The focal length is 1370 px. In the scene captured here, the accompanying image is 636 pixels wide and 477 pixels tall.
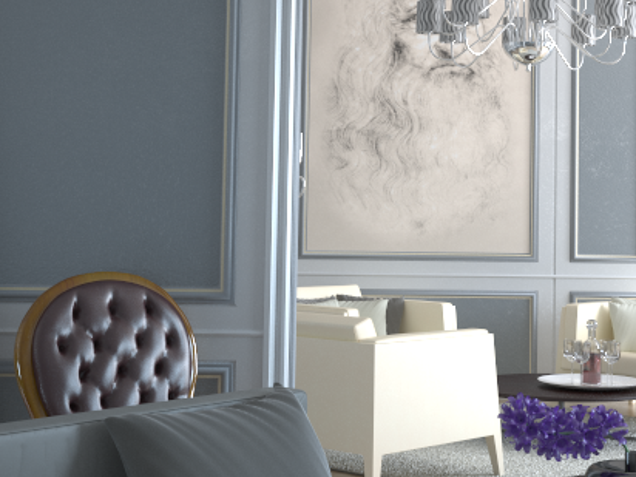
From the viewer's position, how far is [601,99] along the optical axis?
7345 mm

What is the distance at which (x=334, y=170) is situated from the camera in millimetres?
7361

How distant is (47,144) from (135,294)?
1.67 ft

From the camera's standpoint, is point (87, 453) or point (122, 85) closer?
point (87, 453)

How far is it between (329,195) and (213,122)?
366 centimetres

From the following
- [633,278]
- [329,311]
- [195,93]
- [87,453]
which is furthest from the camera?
[633,278]

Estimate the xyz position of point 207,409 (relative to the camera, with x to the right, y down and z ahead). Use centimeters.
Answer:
(-18, 28, 227)

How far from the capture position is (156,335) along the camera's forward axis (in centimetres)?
354

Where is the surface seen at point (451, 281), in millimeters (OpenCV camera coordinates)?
(719, 231, 7367)

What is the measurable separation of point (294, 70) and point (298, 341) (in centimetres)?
150

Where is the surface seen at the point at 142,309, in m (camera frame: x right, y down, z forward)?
(-0.44, 0.18, 3.54)

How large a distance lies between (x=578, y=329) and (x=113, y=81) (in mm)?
3593

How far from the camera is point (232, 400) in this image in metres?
2.32

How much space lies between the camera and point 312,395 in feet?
16.2

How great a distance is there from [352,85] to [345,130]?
246mm

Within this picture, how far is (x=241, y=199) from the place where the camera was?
12.2ft

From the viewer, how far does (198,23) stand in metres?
3.72

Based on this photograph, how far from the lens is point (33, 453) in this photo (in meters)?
2.01

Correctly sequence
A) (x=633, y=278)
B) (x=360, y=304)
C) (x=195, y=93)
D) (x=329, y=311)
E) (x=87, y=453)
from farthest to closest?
(x=633, y=278), (x=360, y=304), (x=329, y=311), (x=195, y=93), (x=87, y=453)

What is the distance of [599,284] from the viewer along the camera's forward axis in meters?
7.36

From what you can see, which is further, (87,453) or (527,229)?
(527,229)

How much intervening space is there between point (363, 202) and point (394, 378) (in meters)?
2.65

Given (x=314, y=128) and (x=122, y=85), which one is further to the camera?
(x=314, y=128)
